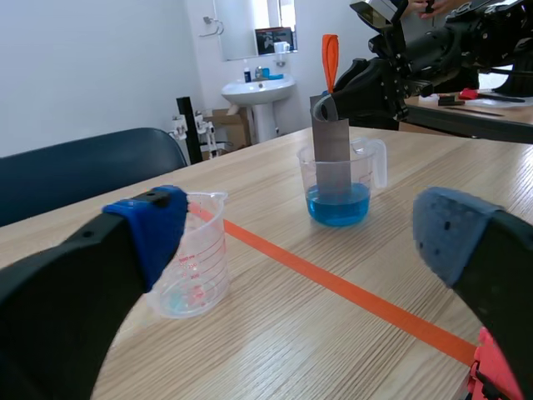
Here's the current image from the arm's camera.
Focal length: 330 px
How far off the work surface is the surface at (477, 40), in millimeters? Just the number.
191
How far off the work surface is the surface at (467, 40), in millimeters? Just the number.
192
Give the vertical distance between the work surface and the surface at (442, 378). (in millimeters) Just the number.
0
